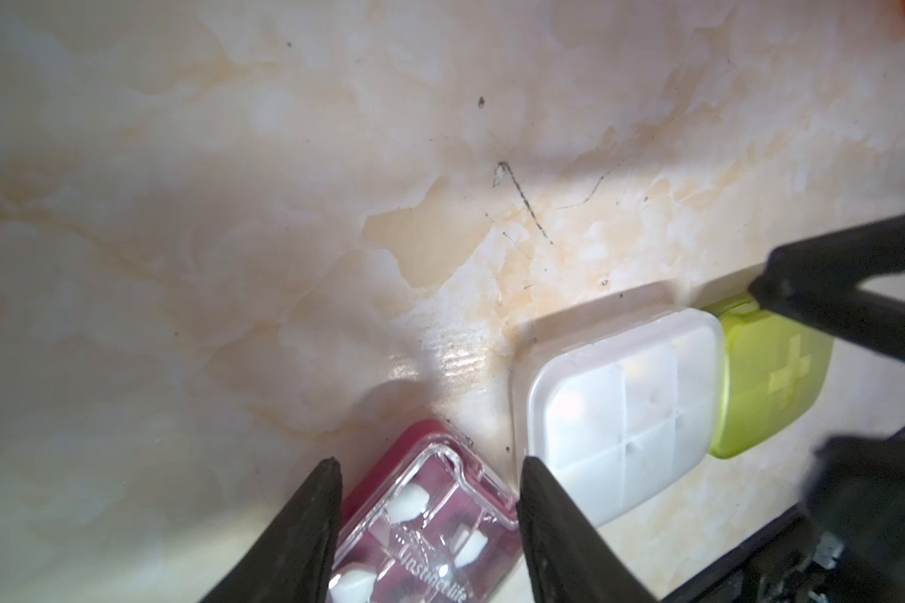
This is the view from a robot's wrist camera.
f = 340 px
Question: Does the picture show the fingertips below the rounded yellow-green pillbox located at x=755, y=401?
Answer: yep

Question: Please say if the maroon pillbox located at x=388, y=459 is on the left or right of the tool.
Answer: left

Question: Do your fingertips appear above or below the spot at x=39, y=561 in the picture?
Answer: above

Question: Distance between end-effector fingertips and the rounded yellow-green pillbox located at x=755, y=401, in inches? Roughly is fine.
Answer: about 7 inches

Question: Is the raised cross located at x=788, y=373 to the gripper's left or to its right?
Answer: right

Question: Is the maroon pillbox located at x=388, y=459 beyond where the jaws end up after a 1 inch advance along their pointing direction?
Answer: nope

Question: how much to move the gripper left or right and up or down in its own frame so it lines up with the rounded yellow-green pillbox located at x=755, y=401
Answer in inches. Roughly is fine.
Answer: right: 6 inches, down: 1 inch

